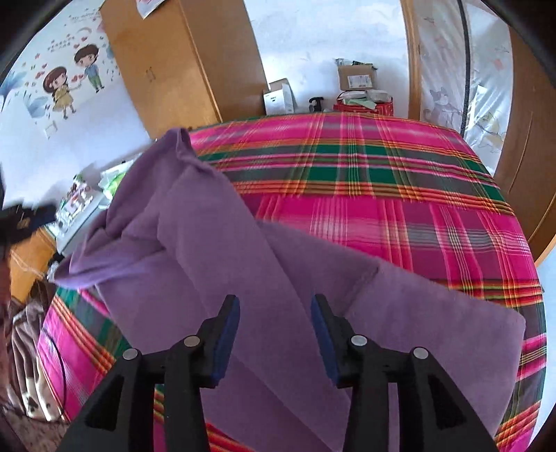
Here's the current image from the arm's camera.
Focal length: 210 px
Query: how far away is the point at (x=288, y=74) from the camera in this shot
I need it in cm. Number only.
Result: 107.4
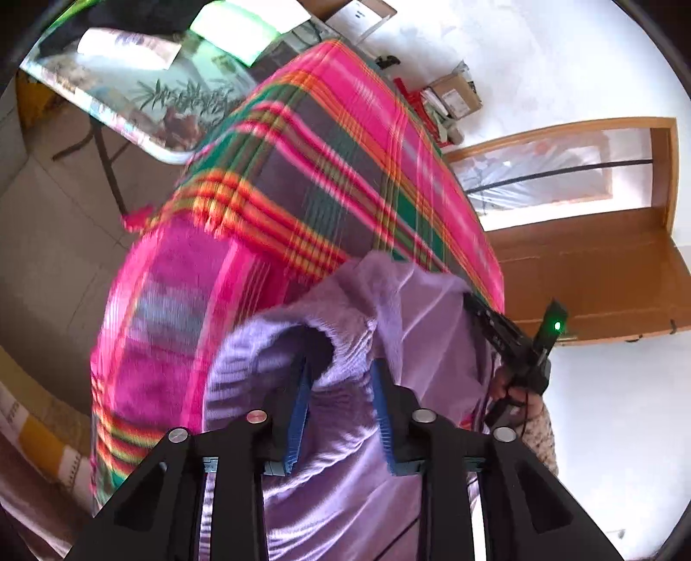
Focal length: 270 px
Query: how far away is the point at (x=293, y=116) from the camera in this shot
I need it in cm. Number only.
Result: 15.6
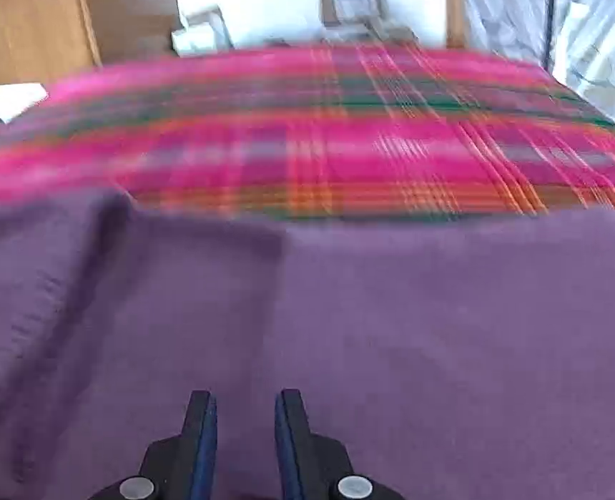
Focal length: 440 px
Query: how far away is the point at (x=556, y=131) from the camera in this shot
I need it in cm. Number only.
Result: 35.3
